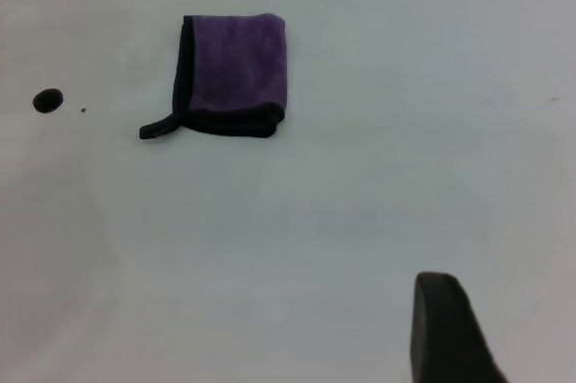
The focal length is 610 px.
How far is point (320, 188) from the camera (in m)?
0.523
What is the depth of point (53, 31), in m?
0.616
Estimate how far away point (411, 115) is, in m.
0.561
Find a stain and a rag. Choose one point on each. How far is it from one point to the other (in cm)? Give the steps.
Stain: pixel (47, 100), depth ≈ 57.3 cm
Rag: pixel (235, 67), depth ≈ 57.4 cm
Gap across the image ≈ 17.7 cm
Depth gap = 57.4 − 57.3 = 0.1 cm
Distance = √(gap across the image² + depth gap²) = √(17.7² + 0.1²) = 17.7 cm
